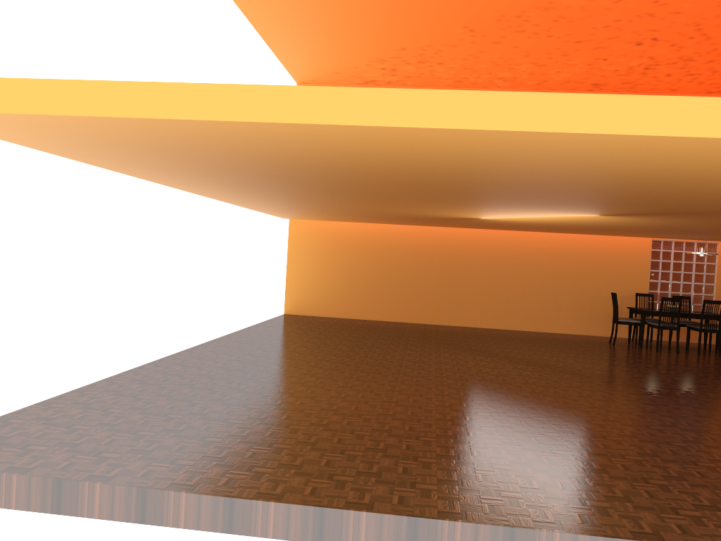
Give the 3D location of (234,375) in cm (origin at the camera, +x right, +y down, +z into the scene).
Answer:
(-113, 94, 564)

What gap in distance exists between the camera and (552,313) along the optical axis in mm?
10858

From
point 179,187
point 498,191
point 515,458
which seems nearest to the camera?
point 515,458

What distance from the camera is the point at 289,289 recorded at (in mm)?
11383

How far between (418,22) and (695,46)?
373 centimetres

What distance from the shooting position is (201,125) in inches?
117

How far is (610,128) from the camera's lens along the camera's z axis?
264 centimetres

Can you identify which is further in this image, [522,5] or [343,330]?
[343,330]

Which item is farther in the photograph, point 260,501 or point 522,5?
point 522,5

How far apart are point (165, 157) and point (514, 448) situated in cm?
293

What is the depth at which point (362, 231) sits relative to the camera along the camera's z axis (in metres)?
11.2

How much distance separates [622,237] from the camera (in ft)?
35.1

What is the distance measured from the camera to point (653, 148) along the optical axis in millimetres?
2902

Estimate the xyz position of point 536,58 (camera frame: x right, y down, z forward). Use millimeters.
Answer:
(2582, -3120, 9177)

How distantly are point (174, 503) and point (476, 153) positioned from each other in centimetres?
228

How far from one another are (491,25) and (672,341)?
617cm

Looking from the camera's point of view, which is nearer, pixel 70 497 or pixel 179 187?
pixel 70 497

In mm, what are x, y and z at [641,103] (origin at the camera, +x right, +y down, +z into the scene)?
(1179, -703, 2624)

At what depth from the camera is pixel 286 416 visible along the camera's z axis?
4319 millimetres

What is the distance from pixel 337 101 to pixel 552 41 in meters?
6.74

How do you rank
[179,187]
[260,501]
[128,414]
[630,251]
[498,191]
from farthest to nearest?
[630,251], [179,187], [498,191], [128,414], [260,501]

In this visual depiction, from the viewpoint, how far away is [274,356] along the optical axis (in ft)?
22.3

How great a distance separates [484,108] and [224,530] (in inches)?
87.5
